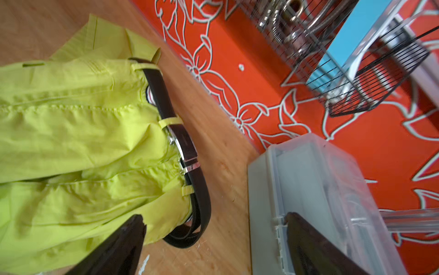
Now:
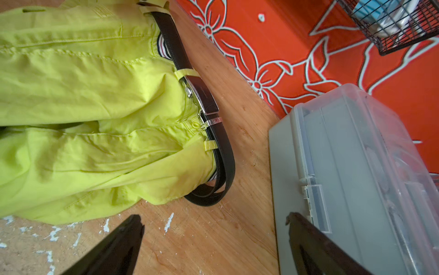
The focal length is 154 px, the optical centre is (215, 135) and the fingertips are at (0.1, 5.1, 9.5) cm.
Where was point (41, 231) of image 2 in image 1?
out of view
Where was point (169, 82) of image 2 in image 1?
[153, 129]
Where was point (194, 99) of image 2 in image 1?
[174, 146]
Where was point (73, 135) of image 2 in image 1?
[55, 185]
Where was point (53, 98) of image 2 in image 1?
[41, 153]
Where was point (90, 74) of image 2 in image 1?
[79, 126]
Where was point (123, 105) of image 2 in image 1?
[107, 155]
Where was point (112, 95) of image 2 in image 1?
[98, 146]
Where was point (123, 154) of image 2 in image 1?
[103, 202]
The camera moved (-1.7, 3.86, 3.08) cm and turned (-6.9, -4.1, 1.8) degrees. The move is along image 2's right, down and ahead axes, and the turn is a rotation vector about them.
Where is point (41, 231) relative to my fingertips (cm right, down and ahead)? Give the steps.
Same point in image 1: out of view, so can't triangulate
Estimated depth ≈ 19.4 cm
Right of the camera ≈ -22.1 cm
Down from the camera ≈ 11.3 cm
From the fingertips = (right, down, depth) - fingertips = (-22.1, 11.3, 19.4) - (0.1, 5.1, 9.5) = (-22.2, 6.2, 9.9) cm
Between the fingers? no
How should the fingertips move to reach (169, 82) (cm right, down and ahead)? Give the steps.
Same point in image 1: (153, 129)
Lens distortion: small, but non-square pixels can throw off triangulation
Estimated depth ≈ 23.6 cm
Right of the camera ≈ -7.1 cm
Down from the camera ≈ -7.5 cm
From the fingertips = (right, down, depth) - fingertips = (-7.1, -7.5, 23.6) - (0.1, 5.1, 9.5) = (-7.2, -12.6, 14.1) cm
Between the fingers? no
